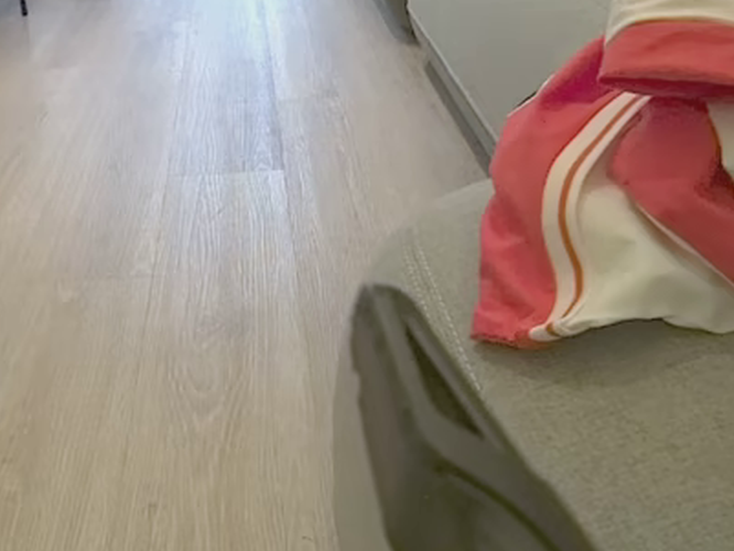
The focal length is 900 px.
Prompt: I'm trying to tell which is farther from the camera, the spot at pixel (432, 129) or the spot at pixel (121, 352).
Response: the spot at pixel (432, 129)

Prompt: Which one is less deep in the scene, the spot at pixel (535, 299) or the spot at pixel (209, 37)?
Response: the spot at pixel (535, 299)

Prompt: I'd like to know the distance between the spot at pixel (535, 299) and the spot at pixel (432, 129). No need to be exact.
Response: roughly 4 ft

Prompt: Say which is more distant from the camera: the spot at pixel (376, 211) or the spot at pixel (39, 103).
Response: the spot at pixel (39, 103)

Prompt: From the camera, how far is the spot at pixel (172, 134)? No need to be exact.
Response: roughly 5 ft

